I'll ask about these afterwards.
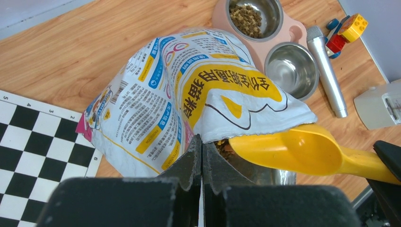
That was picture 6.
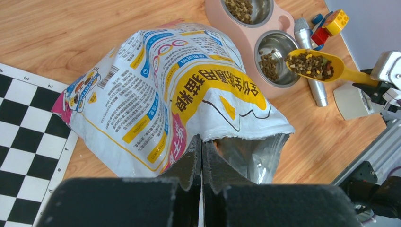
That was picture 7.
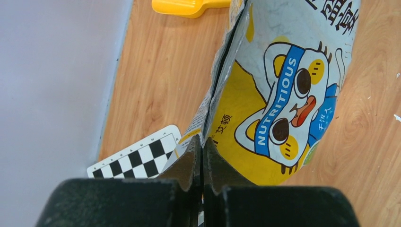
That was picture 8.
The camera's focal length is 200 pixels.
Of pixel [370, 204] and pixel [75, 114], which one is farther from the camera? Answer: pixel [75, 114]
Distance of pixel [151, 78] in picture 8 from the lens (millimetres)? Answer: approx. 494 millimetres
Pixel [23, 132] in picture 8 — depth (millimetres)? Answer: approx. 420 millimetres
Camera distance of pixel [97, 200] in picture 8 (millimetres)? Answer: approx. 32 millimetres
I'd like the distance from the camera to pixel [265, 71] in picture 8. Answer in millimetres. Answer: approx. 153 millimetres
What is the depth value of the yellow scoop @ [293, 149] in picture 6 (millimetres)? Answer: approx. 221 millimetres
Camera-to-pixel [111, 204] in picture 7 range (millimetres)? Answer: approx. 32 millimetres
